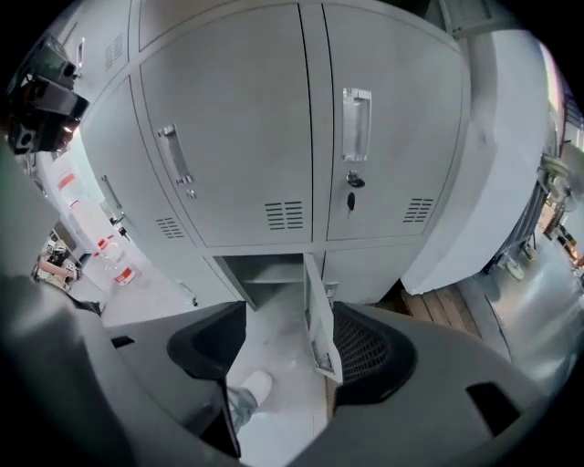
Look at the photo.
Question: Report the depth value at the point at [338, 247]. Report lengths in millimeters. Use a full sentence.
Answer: The distance between the lens and the point at [338, 247] is 309 millimeters.

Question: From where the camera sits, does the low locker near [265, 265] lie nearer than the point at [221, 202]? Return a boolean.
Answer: False

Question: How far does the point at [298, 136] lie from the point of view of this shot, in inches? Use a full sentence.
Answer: The point at [298, 136] appears at a camera distance of 6.8 inches.

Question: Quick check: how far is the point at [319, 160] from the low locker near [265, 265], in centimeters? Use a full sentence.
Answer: The straight-line distance between the point at [319, 160] and the low locker near [265, 265] is 46.4 centimeters.

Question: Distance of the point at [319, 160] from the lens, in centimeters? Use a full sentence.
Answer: The point at [319, 160] has a depth from the camera of 19.3 centimeters.

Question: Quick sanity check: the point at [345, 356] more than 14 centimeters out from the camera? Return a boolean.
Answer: False

